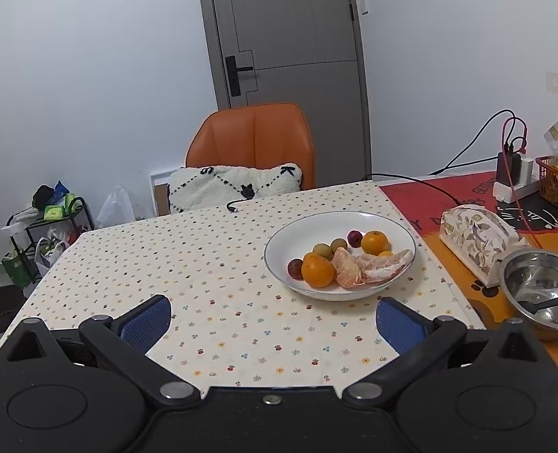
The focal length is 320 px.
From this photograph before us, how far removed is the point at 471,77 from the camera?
861 mm

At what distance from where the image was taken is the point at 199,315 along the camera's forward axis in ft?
1.336

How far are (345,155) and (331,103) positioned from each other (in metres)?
0.348

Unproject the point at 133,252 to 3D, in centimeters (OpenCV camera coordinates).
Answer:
(-28.5, 5.3, 58.2)

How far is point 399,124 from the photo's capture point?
59.35 inches

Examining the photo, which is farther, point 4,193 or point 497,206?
point 4,193

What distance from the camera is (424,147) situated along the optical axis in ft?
4.312

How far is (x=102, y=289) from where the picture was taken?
0.482 meters

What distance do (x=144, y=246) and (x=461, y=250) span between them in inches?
22.42

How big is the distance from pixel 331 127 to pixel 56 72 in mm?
1814

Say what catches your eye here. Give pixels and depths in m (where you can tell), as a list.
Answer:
- orange chair (250, 139): 1.146 m
- steel bowl (549, 288)
- patterned pouch (478, 238): 0.378 m
- red mat (426, 195): 0.636 m
- white plate (392, 225): 0.474 m

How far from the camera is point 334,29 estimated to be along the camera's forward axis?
5.363 feet

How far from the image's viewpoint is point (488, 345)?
67mm

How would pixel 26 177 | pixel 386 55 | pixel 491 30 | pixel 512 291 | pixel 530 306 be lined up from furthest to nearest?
pixel 26 177 > pixel 386 55 > pixel 491 30 > pixel 512 291 > pixel 530 306

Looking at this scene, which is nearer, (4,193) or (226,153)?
(226,153)

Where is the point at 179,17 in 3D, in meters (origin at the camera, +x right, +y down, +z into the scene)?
(-0.570, -1.201, 1.499)

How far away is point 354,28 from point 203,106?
1037mm

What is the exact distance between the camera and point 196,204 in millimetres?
1057
